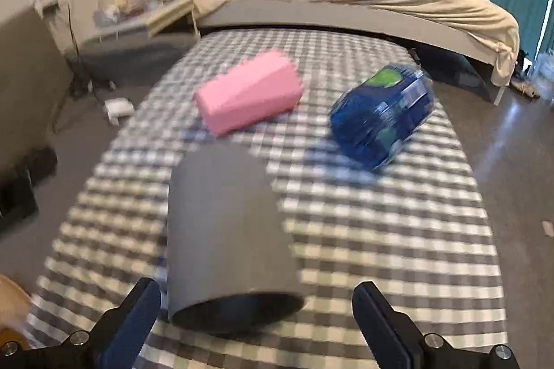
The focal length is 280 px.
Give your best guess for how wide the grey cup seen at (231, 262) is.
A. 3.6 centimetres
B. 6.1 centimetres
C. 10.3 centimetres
B.
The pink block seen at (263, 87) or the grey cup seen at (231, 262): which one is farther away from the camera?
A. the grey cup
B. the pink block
B.
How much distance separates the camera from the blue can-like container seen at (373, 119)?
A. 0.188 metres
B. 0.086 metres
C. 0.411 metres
A.
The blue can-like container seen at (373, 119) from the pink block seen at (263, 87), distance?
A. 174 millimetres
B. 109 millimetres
B.
